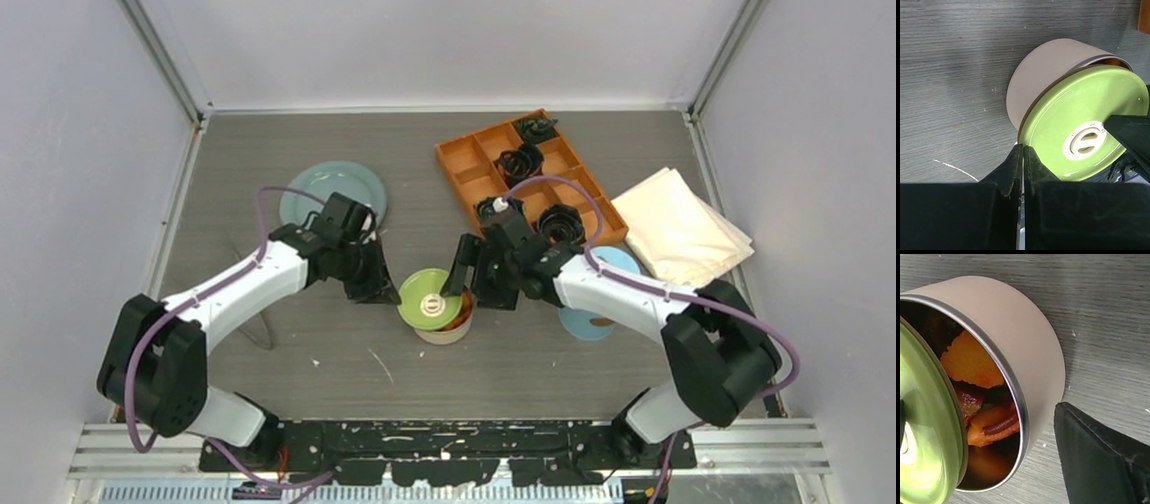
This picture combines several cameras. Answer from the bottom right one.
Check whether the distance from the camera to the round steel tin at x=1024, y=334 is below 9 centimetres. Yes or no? no
